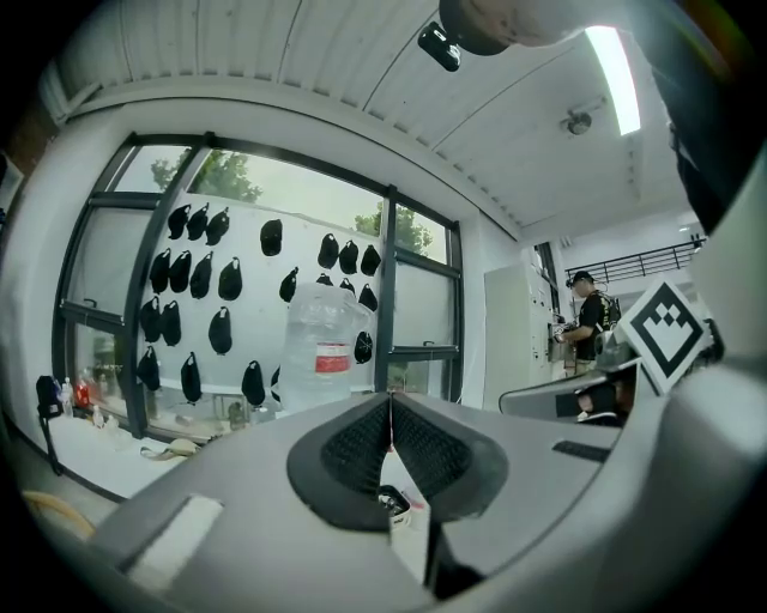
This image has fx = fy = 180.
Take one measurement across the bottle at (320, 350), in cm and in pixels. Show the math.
Actual size ~ 23.4 cm
Edge pixels: (284, 344), (350, 355)
Size in the image = sqrt((350 - 284)**2 + (355 - 344)**2) = 67 px
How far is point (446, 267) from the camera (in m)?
1.765
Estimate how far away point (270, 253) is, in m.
1.035
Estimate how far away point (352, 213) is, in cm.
139.8
